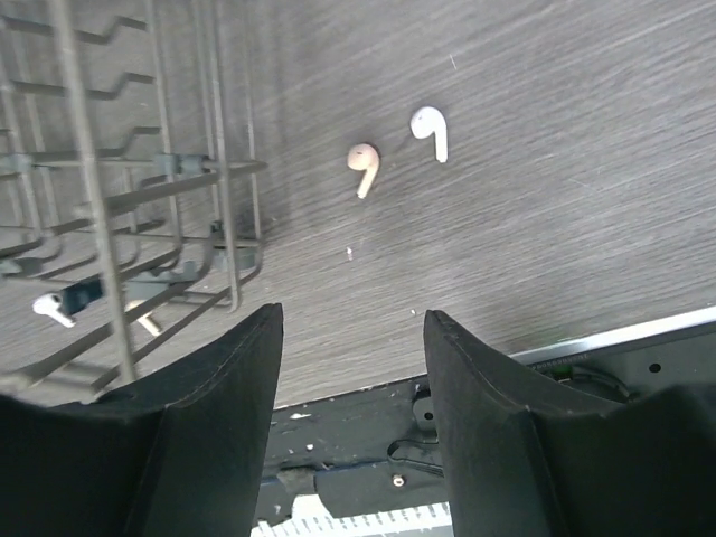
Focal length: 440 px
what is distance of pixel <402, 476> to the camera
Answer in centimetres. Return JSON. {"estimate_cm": 32.0}
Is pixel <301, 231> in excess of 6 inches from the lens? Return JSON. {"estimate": true}
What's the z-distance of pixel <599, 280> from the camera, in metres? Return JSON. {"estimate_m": 0.254}
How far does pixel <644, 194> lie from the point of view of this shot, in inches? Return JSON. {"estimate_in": 9.3}
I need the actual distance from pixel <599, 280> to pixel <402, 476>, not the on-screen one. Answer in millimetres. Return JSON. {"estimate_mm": 193}
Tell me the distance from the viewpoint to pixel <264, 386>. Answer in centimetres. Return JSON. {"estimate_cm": 12.4}
